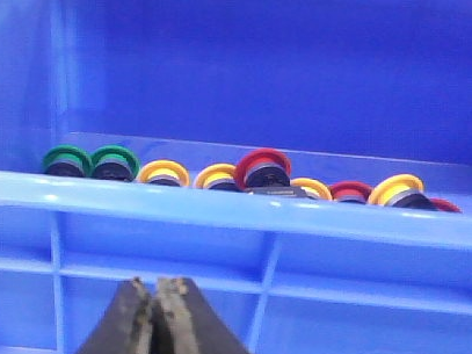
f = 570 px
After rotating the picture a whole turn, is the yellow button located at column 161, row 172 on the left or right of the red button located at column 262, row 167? Left
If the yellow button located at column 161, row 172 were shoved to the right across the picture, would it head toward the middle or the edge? The middle
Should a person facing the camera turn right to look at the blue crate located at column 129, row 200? Yes
